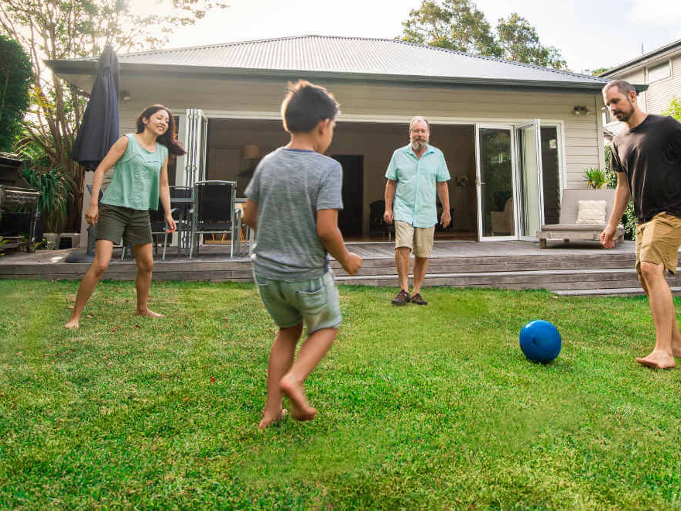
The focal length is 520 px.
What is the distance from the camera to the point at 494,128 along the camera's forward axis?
9300mm

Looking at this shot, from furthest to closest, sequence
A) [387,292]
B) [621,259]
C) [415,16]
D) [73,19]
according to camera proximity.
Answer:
[415,16] > [73,19] > [621,259] > [387,292]

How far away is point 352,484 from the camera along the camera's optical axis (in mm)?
1406

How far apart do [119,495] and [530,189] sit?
9057mm

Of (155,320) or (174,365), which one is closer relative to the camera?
(174,365)

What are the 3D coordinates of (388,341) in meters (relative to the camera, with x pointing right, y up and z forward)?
(0.29, -0.51, 3.11)

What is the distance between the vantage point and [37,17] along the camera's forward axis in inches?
536

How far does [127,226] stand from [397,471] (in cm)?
295

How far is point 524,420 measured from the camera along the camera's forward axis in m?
1.80

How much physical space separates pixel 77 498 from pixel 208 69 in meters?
7.41

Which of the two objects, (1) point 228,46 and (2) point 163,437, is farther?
(1) point 228,46

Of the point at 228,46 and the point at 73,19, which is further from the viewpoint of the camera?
the point at 73,19

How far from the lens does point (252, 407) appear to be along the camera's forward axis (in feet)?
6.82

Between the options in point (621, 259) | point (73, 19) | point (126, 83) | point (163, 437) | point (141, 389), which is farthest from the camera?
point (73, 19)

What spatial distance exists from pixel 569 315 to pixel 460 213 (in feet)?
36.0

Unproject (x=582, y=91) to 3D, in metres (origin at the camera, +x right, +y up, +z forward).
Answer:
(4.29, 2.91, 8.74)

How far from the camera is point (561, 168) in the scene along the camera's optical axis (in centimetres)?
916

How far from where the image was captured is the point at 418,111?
9.35 meters

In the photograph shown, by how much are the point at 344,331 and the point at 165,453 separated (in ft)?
5.92

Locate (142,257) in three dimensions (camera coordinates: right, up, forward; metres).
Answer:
(-1.34, -0.01, 3.93)

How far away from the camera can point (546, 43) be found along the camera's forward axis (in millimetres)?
22103

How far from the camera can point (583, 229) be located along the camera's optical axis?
7323 millimetres

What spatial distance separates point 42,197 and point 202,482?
9904mm
